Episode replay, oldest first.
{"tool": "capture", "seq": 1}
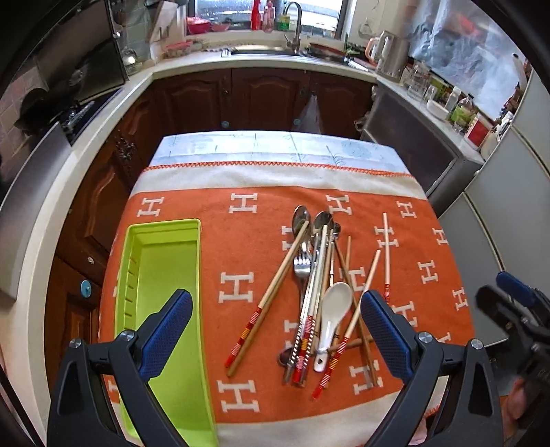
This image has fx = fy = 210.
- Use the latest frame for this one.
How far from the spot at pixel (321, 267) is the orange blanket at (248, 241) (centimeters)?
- The real-world distance between the orange blanket at (248, 241) and the spot at pixel (321, 267) is approximately 11.8 cm.
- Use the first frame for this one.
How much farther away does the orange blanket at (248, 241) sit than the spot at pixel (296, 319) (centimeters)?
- How much farther the orange blanket at (248, 241) is than the spot at pixel (296, 319) from the camera: 5.6 cm.
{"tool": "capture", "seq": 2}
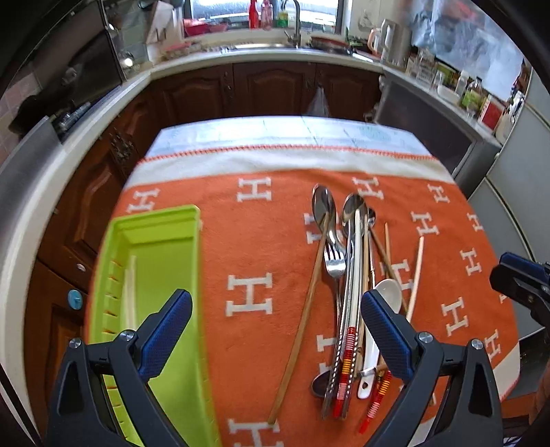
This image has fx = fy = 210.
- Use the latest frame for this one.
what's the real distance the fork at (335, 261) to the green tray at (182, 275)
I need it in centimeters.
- Measured point to point, the fork at (335, 261) and the green tray at (182, 275) are 16.7 cm apart.
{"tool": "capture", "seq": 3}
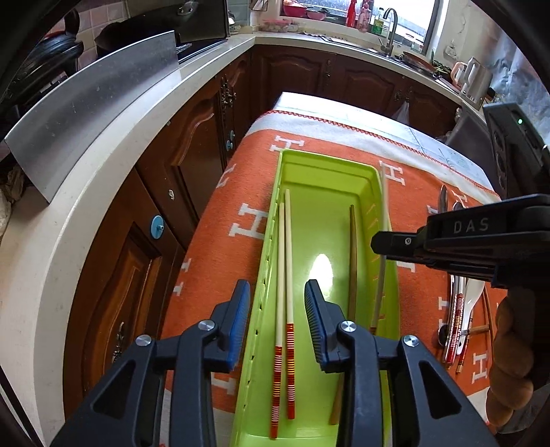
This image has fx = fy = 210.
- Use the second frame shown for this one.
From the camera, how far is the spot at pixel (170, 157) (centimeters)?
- Seen from the camera, the spot at pixel (170, 157) lies at a depth of 34.1 cm.
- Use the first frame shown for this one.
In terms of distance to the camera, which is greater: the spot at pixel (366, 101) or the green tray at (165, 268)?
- Given the spot at pixel (366, 101) and the green tray at (165, 268), the farther one from the lens is the spot at pixel (366, 101).
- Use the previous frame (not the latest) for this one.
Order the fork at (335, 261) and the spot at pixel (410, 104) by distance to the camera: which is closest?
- In the depth comparison of the fork at (335, 261) and the spot at pixel (410, 104), the closer one is the fork at (335, 261).
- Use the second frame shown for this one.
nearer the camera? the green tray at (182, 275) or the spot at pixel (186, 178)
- Comparing how far the green tray at (182, 275) and the spot at pixel (186, 178) are from the camera, the nearer is the green tray at (182, 275).
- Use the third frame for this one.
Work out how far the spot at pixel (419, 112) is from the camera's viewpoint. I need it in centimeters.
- The camera sees the spot at pixel (419, 112) at a depth of 75.8 cm.
